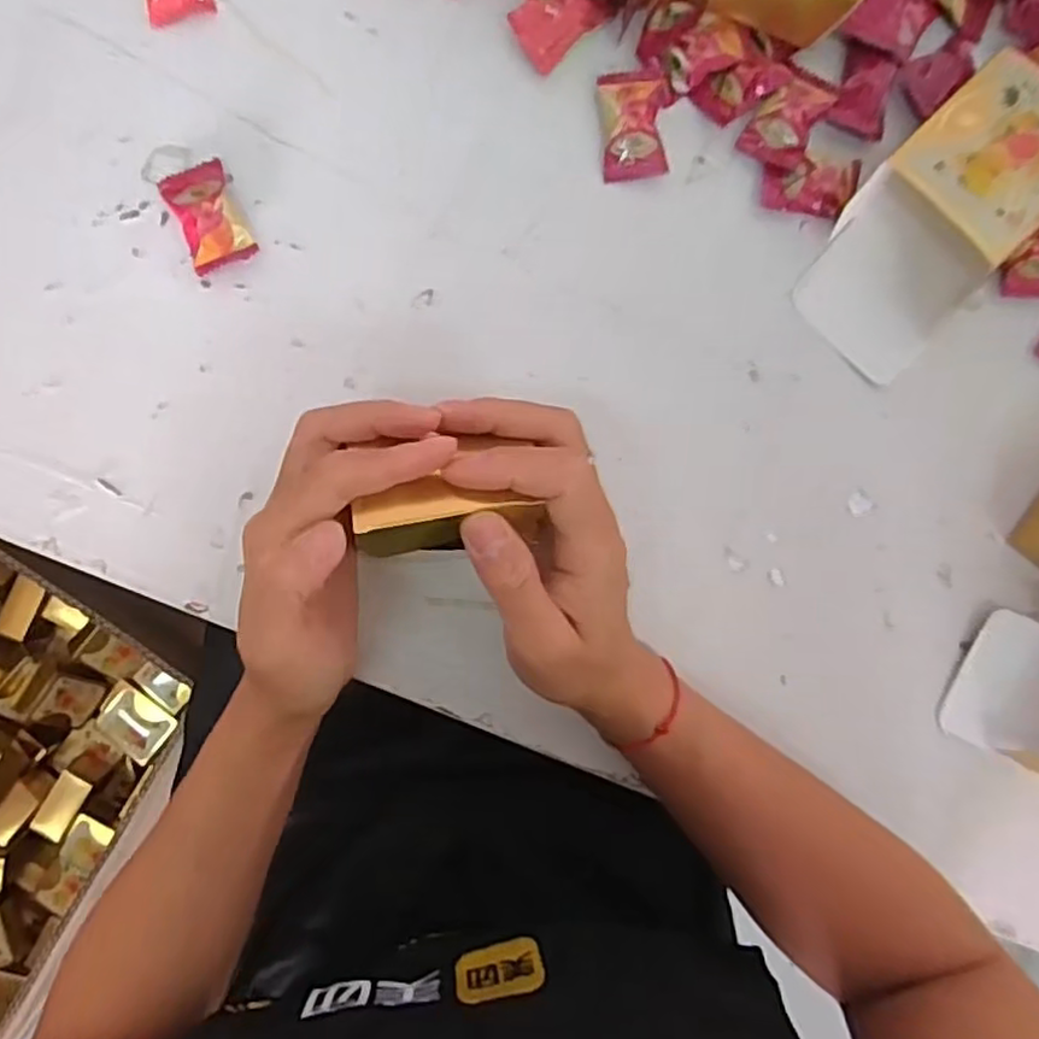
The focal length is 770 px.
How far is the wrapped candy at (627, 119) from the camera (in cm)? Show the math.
Edge pixels: (630, 70), (638, 181)
True span: about 5.3 cm
Span in pixels = sqrt((638 - 630)^2 + (181 - 70)^2) = 111 px
Distance from the camera = focal length * true span / span in pixels = 770 * 5.3 / 111 = 36.8 cm
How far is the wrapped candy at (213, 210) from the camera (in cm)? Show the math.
Edge pixels: (186, 168), (227, 265)
True span: about 4.8 cm
Span in pixels = sqrt((227 - 186)^2 + (265 - 168)^2) = 105 px
Distance from the camera = focal length * true span / span in pixels = 770 * 4.8 / 105 = 35.2 cm
